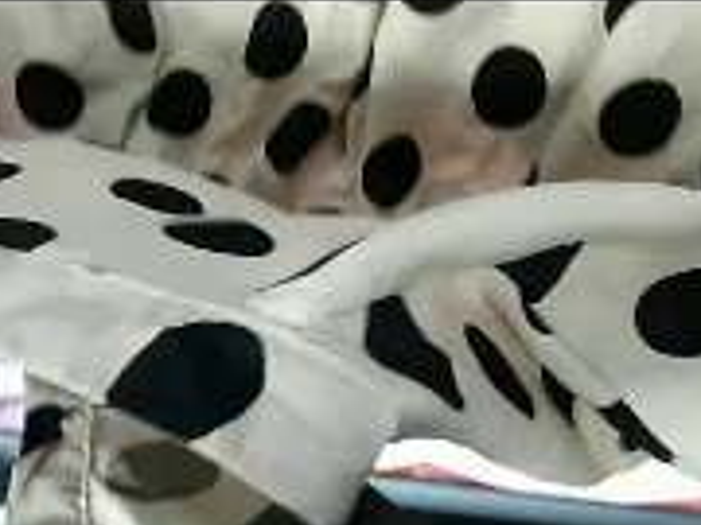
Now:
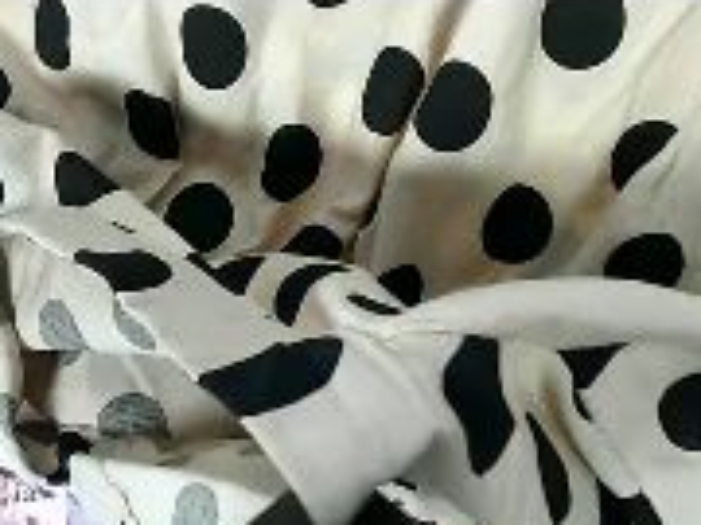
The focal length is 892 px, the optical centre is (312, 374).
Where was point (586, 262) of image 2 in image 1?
[585, 107]
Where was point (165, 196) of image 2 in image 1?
[152, 80]
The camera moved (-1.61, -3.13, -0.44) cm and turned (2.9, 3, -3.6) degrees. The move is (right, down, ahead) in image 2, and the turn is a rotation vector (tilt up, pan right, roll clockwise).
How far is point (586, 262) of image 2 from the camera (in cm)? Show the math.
Same point in image 1: (585, 107)
Lens distortion: small
With the camera's turn undone = (585, 107) rotated by (-2.9, -3, 3.6) degrees = (546, 175)
Disparity in y = 175 - 262 = -87 px
Pixels from centre = 175 - 374 = -199 px
Depth = (focal length * move down - pixels from centre * move ahead) / disparity = (892 * (-3.13) - (-199) * (-0.44)) / (-87) = (-2791.96 - 87.56) / (-87) = -2879.52 / (-87) = 33.1 cm
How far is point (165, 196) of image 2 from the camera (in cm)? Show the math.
Same point in image 1: (152, 80)
Lens distortion: small
With the camera's turn undone = (152, 80) rotated by (-2.9, -3, 3.6) degrees = (124, 116)
Disparity in y = 116 - 196 = -80 px
Pixels from centre = 116 - 374 = -258 px
Depth = (focal length * move down - pixels from centre * move ahead) / disparity = (892 * (-3.13) - (-258) * (-0.44)) / (-80) = (-2791.96 - 113.52) / (-80) = -2905.48 / (-80) = 36.3 cm
